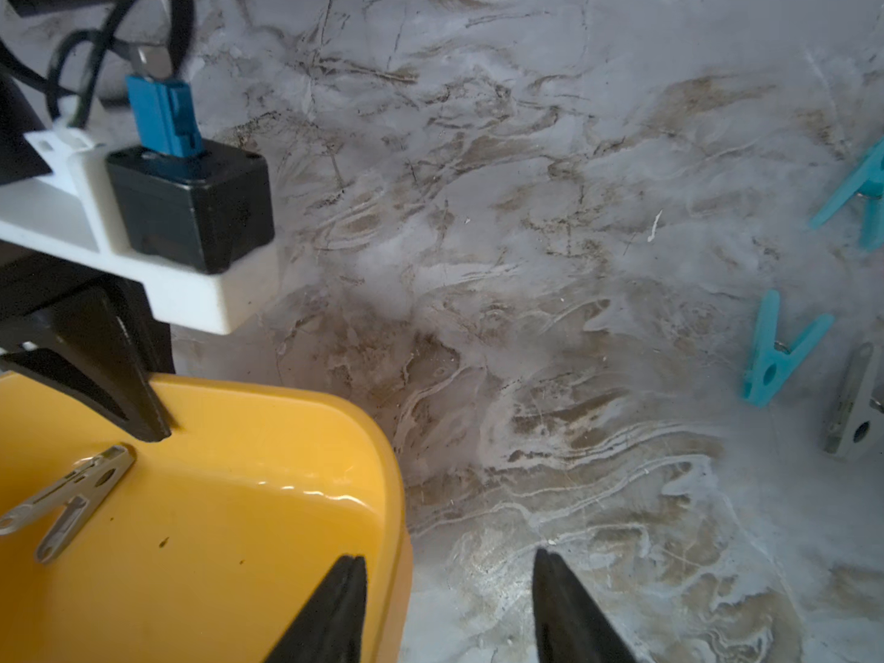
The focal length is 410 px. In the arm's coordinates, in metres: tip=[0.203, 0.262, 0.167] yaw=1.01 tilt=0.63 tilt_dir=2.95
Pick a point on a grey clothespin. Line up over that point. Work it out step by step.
Grey clothespin: at (869, 414)
Spot straight below the gripper: (517, 467)
Error right in the image ≈ 0.168 m
Error up in the image ≈ 0.033 m
Image right, in the arm's axes = (cos(yaw), sin(yaw)) = (cos(1.01), sin(1.01)) = (0.532, 0.847)
Image up, in the arm's axes = (-sin(yaw), cos(yaw)) = (-0.847, 0.532)
Move = error right × image right + error up × image up = 0.168 × (0.532, 0.847) + 0.033 × (-0.847, 0.532) = (0.061, 0.160) m
Goal = tip + move = (0.203, 0.262) + (0.061, 0.160) = (0.264, 0.422) m
Distance to move = √(0.061² + 0.160²) = 0.171 m
Already lined up (within 0.02 m)? 0.171 ≥ 0.02, so no
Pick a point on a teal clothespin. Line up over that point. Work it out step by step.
Teal clothespin: at (873, 180)
Spot straight below the gripper: (517, 467)
Error right in the image ≈ 0.178 m
Error up in the image ≈ 0.140 m
Image right, in the arm's axes = (cos(yaw), sin(yaw)) = (cos(1.01), sin(1.01)) = (0.532, 0.847)
Image up, in the arm's axes = (-sin(yaw), cos(yaw)) = (-0.847, 0.532)
Move = error right × image right + error up × image up = 0.178 × (0.532, 0.847) + 0.140 × (-0.847, 0.532) = (-0.024, 0.225) m
Goal = tip + move = (0.203, 0.262) + (-0.024, 0.225) = (0.179, 0.487) m
Distance to move = √((-0.024)² + 0.225²) = 0.226 m
Already lined up (within 0.02 m)? 0.226 ≥ 0.02, so no
